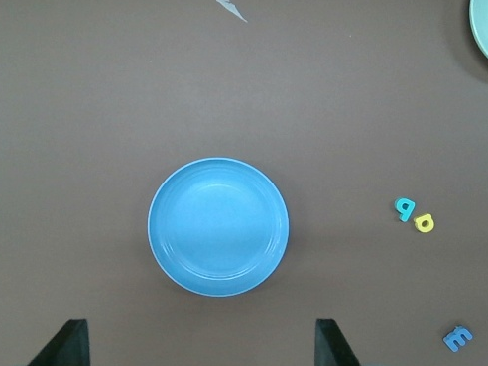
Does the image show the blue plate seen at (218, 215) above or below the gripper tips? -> above
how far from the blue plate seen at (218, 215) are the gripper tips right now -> about 39.3 centimeters
